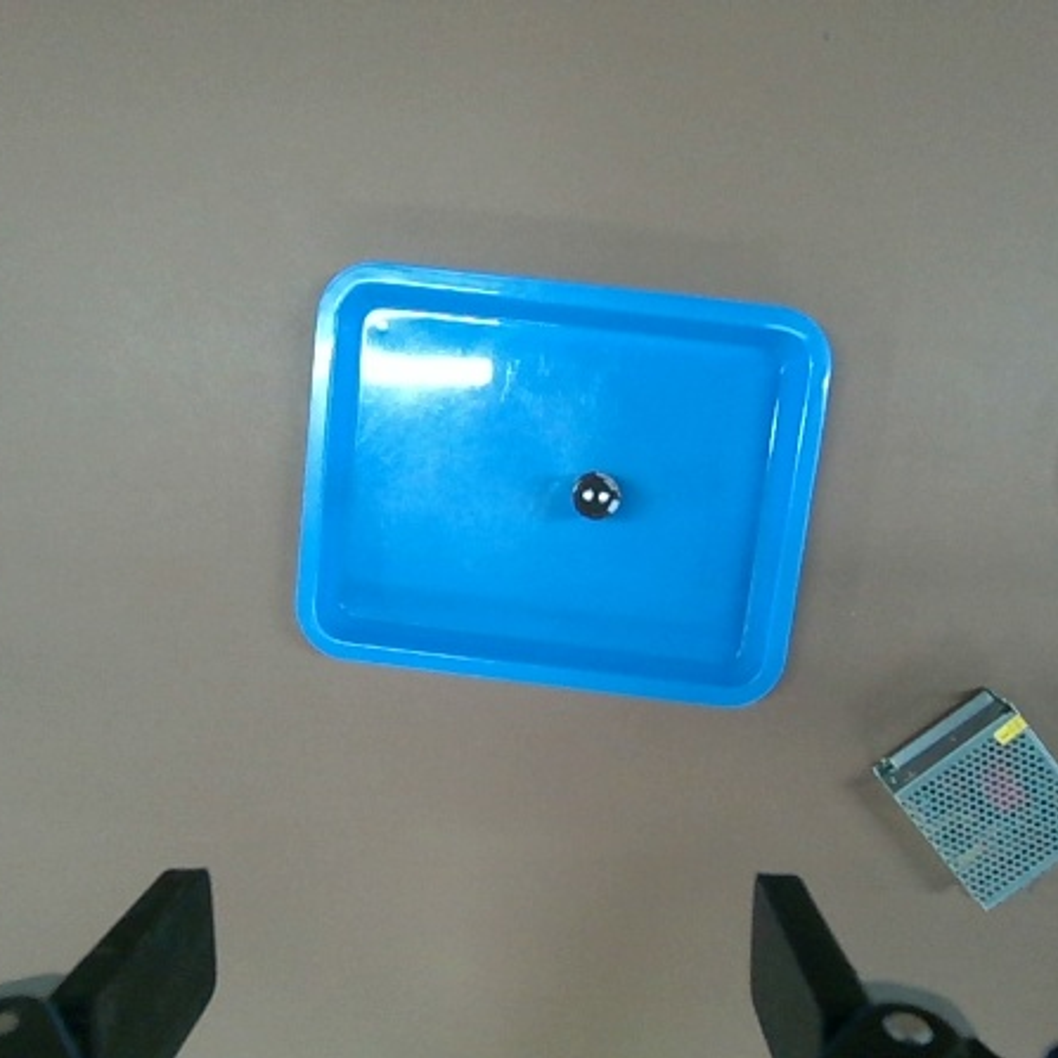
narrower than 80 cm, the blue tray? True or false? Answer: true
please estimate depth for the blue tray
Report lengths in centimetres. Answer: 63.1 cm
